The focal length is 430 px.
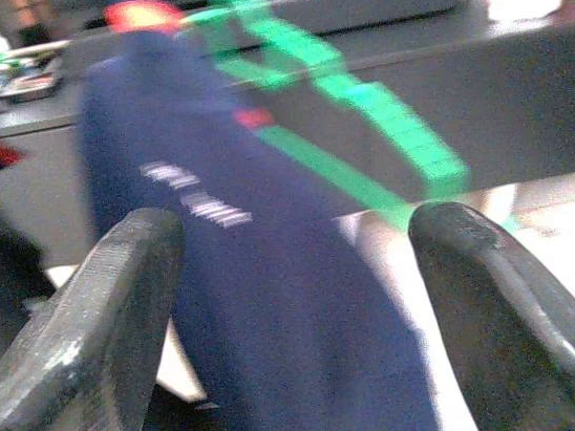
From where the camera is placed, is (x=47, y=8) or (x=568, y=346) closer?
(x=568, y=346)

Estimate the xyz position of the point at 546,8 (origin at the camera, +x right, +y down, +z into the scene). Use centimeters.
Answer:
(45.2, -36.2, 74.2)

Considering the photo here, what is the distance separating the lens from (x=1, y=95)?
0.76 metres

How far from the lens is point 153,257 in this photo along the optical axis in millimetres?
76

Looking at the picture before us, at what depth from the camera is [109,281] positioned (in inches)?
2.55

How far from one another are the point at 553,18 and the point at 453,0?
7.06 inches

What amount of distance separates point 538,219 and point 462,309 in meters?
1.18

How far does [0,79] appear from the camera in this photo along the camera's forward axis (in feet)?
2.56

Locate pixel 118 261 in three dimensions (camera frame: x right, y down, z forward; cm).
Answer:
(-2.8, 0.8, 6.9)

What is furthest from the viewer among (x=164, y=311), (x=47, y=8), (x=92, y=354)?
(x=47, y=8)

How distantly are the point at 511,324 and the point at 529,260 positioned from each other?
0.039 ft

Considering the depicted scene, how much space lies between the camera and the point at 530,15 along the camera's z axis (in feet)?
2.41

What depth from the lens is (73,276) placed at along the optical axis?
0.07 m

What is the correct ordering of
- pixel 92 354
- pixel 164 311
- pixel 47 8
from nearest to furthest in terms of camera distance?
pixel 92 354 < pixel 164 311 < pixel 47 8

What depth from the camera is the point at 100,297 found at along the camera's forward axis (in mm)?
62

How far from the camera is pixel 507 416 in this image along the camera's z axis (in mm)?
70

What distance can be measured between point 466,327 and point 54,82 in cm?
84.7

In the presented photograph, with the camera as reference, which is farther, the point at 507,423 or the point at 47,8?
the point at 47,8

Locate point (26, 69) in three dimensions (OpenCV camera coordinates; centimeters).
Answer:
(-50.2, -28.1, 78.6)

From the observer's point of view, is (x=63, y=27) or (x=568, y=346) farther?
(x=63, y=27)

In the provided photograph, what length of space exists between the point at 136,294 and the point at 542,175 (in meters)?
0.96

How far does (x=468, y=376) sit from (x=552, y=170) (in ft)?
3.02

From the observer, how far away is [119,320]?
6.1cm
